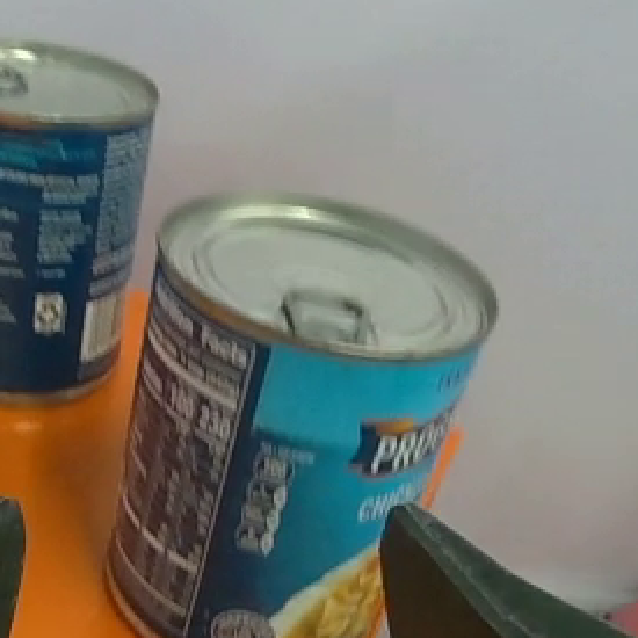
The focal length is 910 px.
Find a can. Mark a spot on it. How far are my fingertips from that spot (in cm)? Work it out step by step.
Where the fingertips would meet: pixel (191, 525), depth ≈ 14.9 cm
Can: pixel (314, 328), depth ≈ 19.8 cm
Ahead = object depth - fingertip depth = 19.8 - 14.9 = 4.9 cm
Right of the fingertips ≈ 2.6 cm
Down from the fingertips ≈ -3.7 cm
Distance = sqrt(ahead^2 + right^2 + down^2) = sqrt(4.9^2 + 2.6^2 + (-3.7)^2) = 6.7 cm
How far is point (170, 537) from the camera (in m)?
0.233
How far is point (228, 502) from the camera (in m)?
0.218
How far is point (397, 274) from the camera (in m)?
0.231
